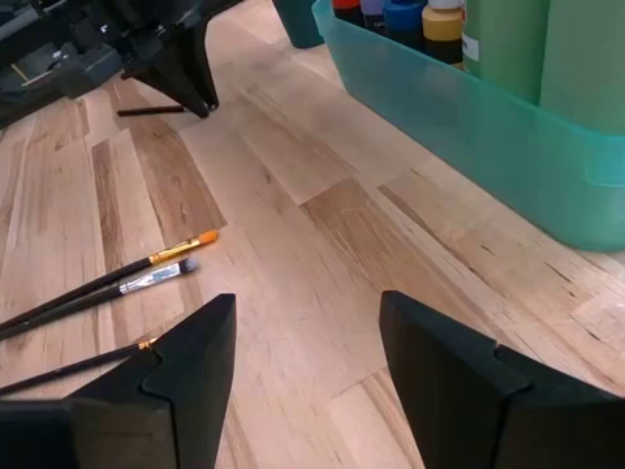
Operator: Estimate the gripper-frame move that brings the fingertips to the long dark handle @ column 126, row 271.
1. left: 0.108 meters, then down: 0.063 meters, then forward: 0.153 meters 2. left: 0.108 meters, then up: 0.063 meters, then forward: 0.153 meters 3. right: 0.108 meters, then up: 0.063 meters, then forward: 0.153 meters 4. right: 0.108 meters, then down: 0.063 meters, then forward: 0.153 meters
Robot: 1
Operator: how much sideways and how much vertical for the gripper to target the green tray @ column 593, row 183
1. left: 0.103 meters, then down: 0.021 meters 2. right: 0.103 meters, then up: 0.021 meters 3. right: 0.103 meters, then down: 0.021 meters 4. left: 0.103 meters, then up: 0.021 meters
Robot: 2
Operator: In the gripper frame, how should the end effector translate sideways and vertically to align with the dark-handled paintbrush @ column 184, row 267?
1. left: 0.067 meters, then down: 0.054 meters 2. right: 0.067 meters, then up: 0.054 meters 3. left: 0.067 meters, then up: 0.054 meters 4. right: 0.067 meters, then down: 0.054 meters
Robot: 1
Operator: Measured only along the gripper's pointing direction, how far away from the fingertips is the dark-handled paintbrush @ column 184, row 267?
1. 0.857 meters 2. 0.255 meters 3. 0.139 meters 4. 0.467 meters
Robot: 3
